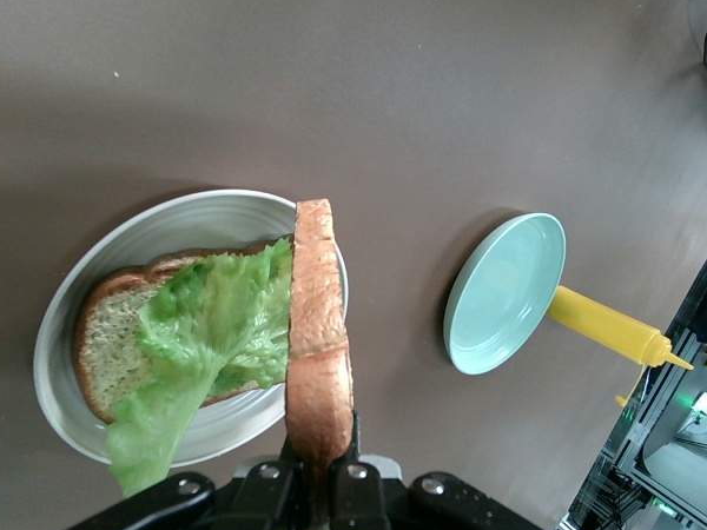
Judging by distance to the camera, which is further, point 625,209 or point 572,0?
point 625,209

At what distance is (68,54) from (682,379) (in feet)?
6.781

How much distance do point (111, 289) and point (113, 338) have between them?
0.096ft

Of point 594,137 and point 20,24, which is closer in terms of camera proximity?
point 20,24

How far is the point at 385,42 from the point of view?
0.306 metres

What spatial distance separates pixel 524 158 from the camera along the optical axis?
460mm

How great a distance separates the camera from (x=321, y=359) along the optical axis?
0.431 feet

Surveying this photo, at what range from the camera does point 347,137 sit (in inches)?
12.53

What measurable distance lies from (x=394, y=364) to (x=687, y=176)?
0.672 meters

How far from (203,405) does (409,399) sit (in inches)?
10.68

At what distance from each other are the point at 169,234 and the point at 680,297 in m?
1.254

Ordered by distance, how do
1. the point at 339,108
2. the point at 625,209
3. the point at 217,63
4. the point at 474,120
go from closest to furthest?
the point at 217,63, the point at 339,108, the point at 474,120, the point at 625,209

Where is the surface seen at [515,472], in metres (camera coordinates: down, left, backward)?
(0.399, -0.310, -0.871)

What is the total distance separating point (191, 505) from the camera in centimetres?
10.4

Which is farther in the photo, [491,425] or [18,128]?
[491,425]

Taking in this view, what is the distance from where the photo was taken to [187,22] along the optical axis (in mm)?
231

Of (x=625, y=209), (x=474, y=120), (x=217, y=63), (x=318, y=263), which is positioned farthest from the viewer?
(x=625, y=209)

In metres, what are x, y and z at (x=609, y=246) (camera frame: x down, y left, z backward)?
(-0.028, -0.391, -0.693)

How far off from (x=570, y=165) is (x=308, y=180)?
1.162 feet

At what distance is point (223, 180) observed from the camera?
0.278 metres

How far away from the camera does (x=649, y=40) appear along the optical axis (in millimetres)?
515

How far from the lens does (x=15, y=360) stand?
248 millimetres

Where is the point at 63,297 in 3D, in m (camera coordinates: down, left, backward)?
(0.016, 0.145, -0.225)
